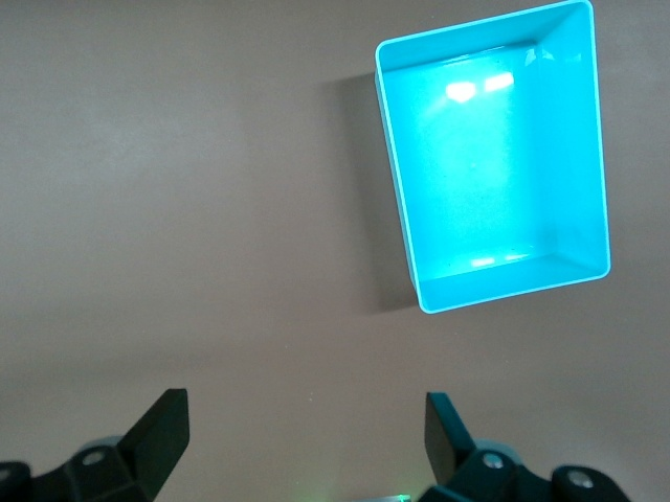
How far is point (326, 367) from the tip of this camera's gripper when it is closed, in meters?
0.48

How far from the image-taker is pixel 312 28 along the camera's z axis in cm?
53.2

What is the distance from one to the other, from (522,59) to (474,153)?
0.14m

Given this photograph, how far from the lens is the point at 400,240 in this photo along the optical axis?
0.59 metres

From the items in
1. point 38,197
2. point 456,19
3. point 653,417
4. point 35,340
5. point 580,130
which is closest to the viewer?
point 580,130

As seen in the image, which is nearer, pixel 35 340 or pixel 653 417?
pixel 35 340

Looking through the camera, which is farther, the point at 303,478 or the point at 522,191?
the point at 303,478

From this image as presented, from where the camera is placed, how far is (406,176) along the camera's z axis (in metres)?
0.57

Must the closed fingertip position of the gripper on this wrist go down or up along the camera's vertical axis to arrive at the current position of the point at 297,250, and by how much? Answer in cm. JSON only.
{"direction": "up", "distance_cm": 6.3}

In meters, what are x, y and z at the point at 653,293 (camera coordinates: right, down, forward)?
(0.486, 0.063, 0.617)

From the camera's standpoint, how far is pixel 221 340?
2.029 ft

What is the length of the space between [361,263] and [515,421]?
0.37 meters

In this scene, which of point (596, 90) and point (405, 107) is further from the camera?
point (405, 107)

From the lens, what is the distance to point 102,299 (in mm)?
601

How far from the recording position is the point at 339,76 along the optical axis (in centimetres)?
54.5

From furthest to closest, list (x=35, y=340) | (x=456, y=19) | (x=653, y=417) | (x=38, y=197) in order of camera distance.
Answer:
(x=653, y=417) → (x=35, y=340) → (x=38, y=197) → (x=456, y=19)

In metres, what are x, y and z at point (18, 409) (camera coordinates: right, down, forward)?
(-0.504, 0.248, 0.635)

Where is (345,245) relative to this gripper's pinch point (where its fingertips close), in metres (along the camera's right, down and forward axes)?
(0.023, -0.071, 0.429)

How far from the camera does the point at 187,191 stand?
0.57m

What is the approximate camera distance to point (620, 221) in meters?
0.59

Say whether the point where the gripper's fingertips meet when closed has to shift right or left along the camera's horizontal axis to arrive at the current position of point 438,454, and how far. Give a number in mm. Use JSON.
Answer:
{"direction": "right", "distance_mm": 43}

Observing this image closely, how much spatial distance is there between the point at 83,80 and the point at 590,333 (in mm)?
825

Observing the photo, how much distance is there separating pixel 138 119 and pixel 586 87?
57.0 centimetres

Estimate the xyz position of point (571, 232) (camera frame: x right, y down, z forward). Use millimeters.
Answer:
(326, -28, 562)

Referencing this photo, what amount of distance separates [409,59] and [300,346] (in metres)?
0.43

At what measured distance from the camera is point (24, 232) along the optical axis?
578 millimetres

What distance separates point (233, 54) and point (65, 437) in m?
0.65
